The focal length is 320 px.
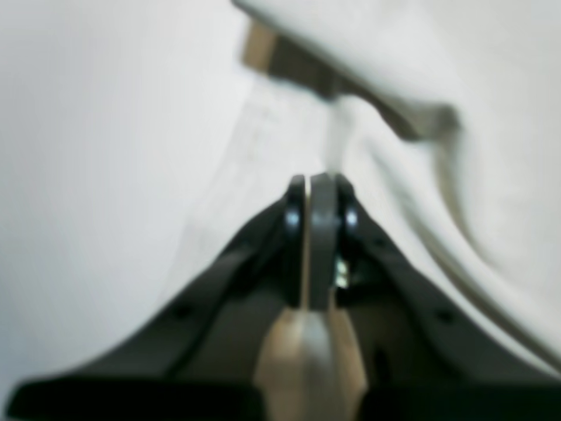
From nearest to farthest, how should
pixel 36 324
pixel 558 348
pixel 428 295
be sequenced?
pixel 428 295 → pixel 558 348 → pixel 36 324

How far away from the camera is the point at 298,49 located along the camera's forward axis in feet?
0.433

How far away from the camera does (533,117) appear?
0.381 feet

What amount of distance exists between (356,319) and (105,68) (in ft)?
0.482

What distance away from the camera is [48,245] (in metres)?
0.161

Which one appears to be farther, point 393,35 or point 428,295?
point 393,35

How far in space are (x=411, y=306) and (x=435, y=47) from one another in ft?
0.358

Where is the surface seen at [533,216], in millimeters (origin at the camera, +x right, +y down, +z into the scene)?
(103, 2, 119)

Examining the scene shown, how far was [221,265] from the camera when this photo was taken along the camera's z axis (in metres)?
0.078

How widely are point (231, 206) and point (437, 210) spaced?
8.7 centimetres

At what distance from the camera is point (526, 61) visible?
11.5cm

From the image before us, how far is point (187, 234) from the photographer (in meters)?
0.147

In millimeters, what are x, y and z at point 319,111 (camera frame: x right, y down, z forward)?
(17, -41, 131)

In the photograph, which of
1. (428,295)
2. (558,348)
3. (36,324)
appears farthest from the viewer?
(36,324)

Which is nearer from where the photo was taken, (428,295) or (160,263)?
(428,295)

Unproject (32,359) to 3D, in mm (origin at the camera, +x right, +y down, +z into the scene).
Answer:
(-123, 75, 169)

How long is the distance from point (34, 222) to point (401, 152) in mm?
171

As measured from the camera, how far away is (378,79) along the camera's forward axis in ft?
0.391

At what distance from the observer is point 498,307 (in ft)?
0.397

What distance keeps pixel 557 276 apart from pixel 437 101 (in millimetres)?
87

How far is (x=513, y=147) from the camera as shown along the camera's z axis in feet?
0.388

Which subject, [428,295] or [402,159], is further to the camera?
[402,159]

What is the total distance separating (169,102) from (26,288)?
0.380 feet
